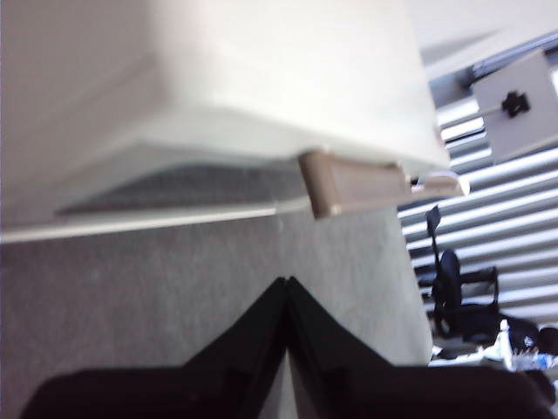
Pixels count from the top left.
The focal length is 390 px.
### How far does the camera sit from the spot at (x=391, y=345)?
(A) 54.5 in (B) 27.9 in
(B) 27.9 in

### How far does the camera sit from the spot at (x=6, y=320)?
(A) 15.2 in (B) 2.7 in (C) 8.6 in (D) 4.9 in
(C) 8.6 in

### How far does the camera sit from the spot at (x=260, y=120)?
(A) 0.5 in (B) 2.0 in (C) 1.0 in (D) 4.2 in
(D) 4.2 in

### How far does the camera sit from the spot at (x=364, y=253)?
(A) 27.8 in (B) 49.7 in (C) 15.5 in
(A) 27.8 in

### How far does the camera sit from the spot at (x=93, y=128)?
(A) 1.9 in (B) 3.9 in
(B) 3.9 in

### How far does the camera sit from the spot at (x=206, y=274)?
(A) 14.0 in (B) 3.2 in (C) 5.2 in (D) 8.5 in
(A) 14.0 in

